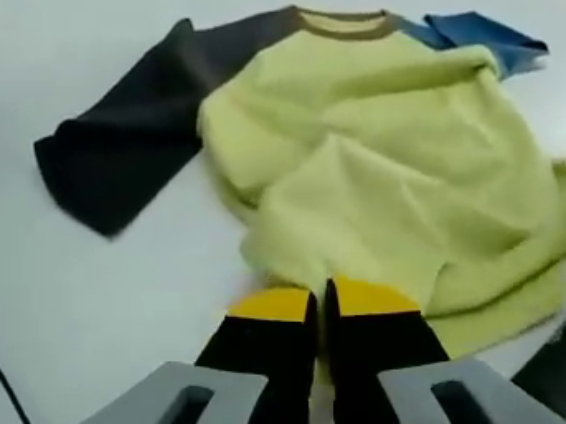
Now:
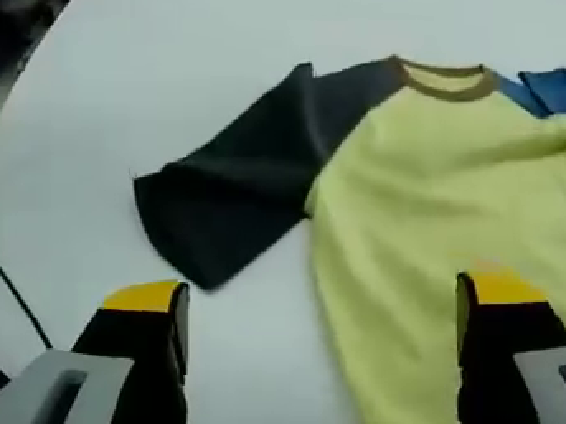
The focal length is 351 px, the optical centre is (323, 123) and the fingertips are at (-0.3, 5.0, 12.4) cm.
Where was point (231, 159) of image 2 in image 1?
[123, 109]
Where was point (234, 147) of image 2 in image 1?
[125, 99]
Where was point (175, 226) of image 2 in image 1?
[75, 181]
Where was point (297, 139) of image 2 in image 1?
[185, 84]
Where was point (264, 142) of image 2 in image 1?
[153, 91]
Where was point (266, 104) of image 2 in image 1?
[151, 59]
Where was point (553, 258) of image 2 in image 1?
[455, 174]
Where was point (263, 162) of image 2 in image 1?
[154, 108]
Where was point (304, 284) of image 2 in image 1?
[201, 216]
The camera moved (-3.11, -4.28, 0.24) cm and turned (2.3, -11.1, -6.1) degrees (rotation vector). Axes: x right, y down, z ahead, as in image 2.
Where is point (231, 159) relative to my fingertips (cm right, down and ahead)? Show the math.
In image 1: (123, 109)
Lens distortion: too large to triangulate
Depth by eye ≈ 25.6 cm
Right of the camera ≈ -6.9 cm
Down from the camera ≈ 2.7 cm
From the fingertips = (right, down, depth) − fingertips = (-6.9, 2.7, 25.6) − (-0.3, 5.0, 12.4) = (-6.6, -2.3, 13.2) cm
Would closing now pinch that exact spot? no
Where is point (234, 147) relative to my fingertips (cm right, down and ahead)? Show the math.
In image 1: (125, 99)
Lens distortion: too large to triangulate
Depth by eye ≈ 26.7 cm
Right of the camera = (x − centre x) × depth ÷ focal length = (234 − 323) × 26.7 ÷ 351 = -6.8 cm
Down from the camera = (y − centre y) × depth ÷ focal length = (147 − 123) × 26.7 ÷ 351 = 1.8 cm
From the fingertips = (right, down, depth) − fingertips = (-6.8, 1.8, 26.7) − (-0.3, 5.0, 12.4) = (-6.5, -3.2, 14.3) cm
Would closing now pinch that exact spot? no
